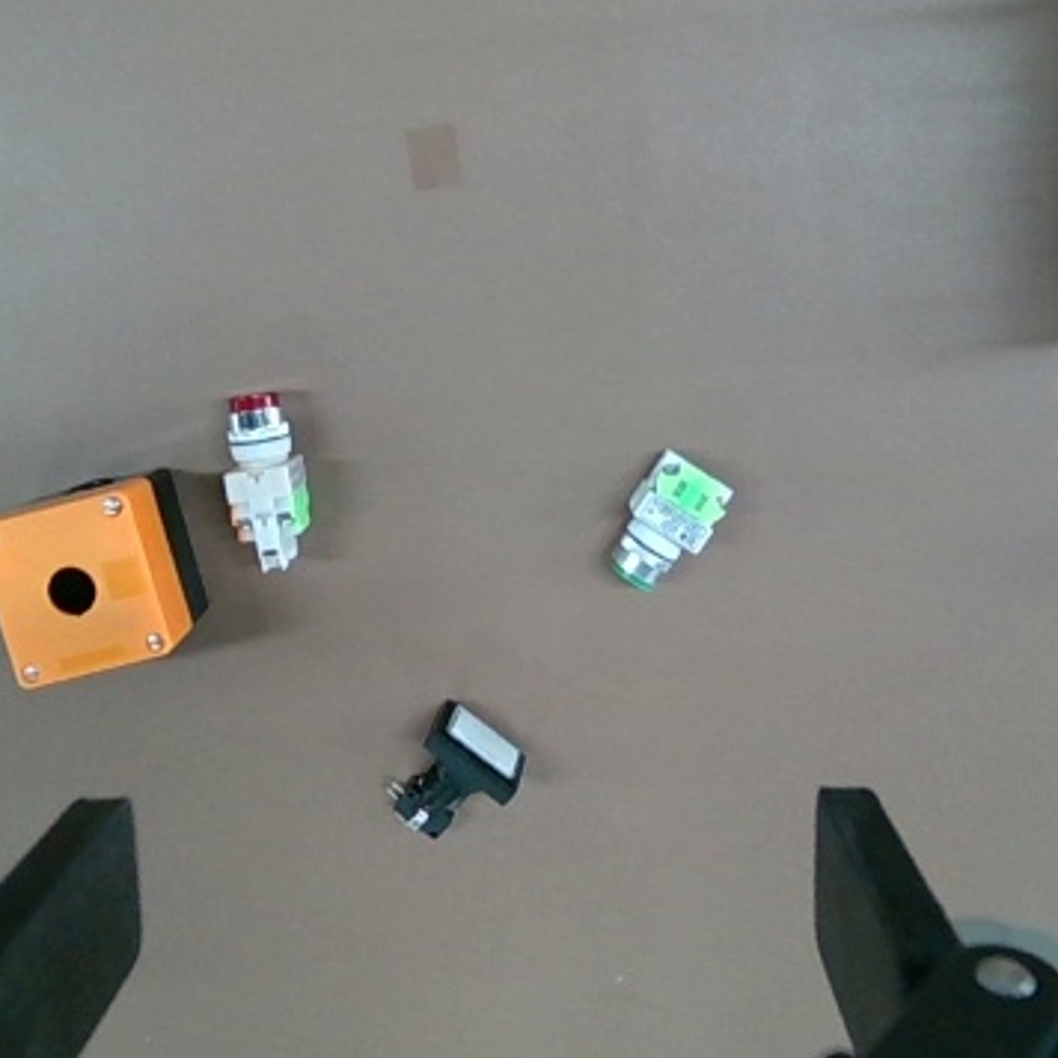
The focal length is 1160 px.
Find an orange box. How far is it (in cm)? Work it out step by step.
Position in the image: (93, 581)
Edge pixels: (68, 496), (117, 667)
Span in pixels = sqrt((117 - 68)^2 + (667 - 496)^2) = 178 px
True span: about 8.0 cm
Distance = focal length * true span / span in pixels = 1160 * 8.0 / 178 = 52.1 cm
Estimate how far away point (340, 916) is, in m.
0.596
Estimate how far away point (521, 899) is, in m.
0.598
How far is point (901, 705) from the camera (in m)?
0.592
